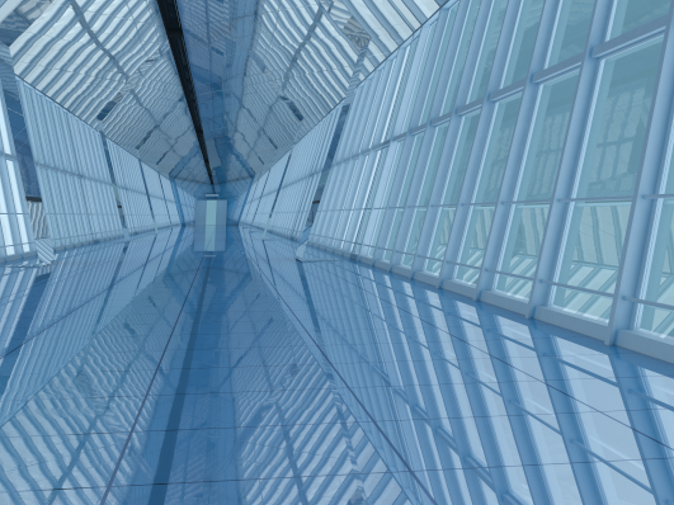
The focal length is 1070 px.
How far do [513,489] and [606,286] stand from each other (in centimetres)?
2365

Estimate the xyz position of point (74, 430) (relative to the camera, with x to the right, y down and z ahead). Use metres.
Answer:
(-1.08, 0.68, 5.13)

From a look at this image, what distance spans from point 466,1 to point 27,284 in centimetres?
780

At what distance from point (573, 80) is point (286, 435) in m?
24.0

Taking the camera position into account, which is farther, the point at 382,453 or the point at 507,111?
the point at 507,111

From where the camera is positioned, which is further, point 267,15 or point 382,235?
point 382,235

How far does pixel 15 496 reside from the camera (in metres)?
4.01

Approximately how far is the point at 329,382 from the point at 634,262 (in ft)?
8.39

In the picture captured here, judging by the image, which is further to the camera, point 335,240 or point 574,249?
point 574,249

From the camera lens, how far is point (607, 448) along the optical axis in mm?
4502

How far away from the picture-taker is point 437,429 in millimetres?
4956

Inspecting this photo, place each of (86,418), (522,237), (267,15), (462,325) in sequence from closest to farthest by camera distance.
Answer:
1. (86,418)
2. (462,325)
3. (267,15)
4. (522,237)

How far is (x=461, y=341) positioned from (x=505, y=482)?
4076mm

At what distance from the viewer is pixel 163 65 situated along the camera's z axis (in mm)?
21219

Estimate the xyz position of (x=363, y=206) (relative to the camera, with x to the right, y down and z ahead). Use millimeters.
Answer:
(513, -864, 22133)

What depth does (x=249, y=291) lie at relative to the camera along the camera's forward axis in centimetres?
1369

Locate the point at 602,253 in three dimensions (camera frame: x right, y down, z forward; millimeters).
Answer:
(6227, 60, 26641)

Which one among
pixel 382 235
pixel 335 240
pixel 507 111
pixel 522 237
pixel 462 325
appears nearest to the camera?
pixel 462 325

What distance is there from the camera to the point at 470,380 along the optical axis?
6.30 metres

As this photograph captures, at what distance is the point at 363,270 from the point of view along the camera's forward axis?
1799 centimetres

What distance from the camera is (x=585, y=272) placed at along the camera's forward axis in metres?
26.3

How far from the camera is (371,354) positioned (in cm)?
748

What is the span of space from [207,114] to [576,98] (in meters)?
23.3
